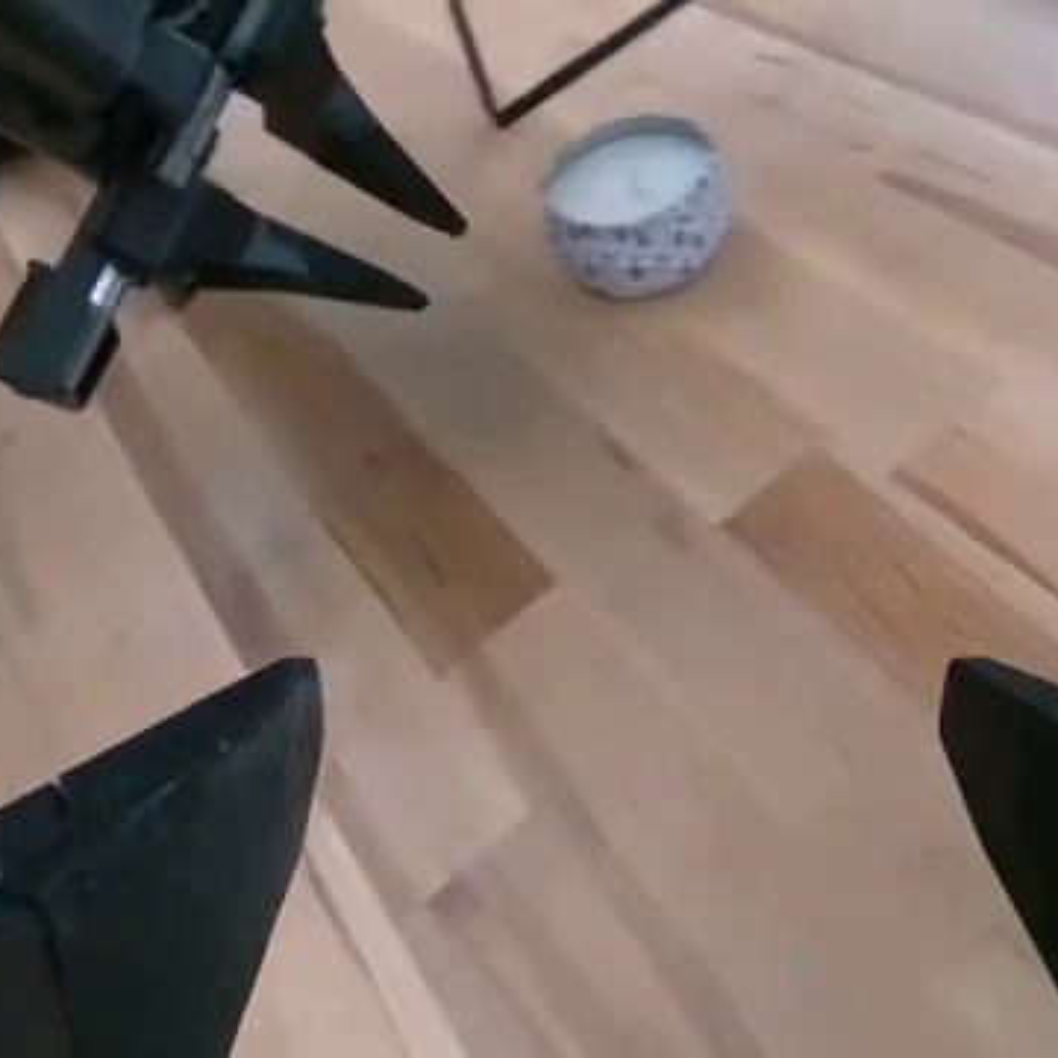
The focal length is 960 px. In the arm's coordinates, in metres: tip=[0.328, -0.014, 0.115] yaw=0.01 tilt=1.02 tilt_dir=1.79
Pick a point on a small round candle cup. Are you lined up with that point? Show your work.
Small round candle cup: pixel (639, 210)
Where the gripper would land if lowered straight down: (798, 941)
Offset right in the picture ~ -0.016 m
Offset up in the picture ~ 0.210 m
Picture right, in the arm's axes = (cos(yaw), sin(yaw)) = (cos(0.01), sin(0.01)) = (1.000, 0.010)
Picture up, in the arm's axes = (-sin(yaw), cos(yaw)) = (-0.010, 1.000)
Move = offset right * picture right + offset up * picture up = -0.016 * (1.000, 0.010) + 0.210 * (-0.010, 1.000) = (-0.018, 0.210) m
New position = tip + move = (0.328, -0.014) + (-0.018, 0.210) = (0.310, 0.196) m
Distance to move = sqrt((-0.018)**2 + 0.210**2) = 0.211 m
Lined up (within 0.02 m)? 0.211 >= 0.02, so no
